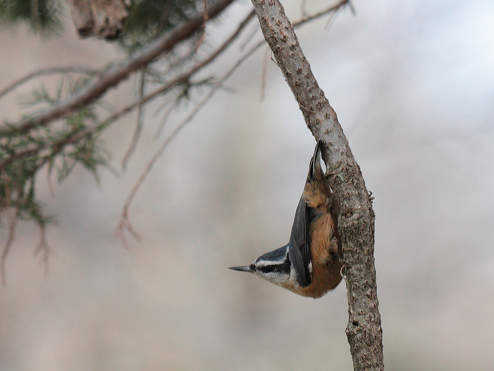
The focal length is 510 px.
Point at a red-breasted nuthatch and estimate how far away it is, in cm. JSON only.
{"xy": [308, 242], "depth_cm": 28.0}
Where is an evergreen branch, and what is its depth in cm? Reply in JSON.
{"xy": [99, 85], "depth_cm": 37.4}
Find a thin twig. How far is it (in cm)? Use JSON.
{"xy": [108, 120], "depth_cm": 35.4}
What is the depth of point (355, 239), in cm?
20.3
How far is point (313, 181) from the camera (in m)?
0.257
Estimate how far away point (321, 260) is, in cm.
27.5
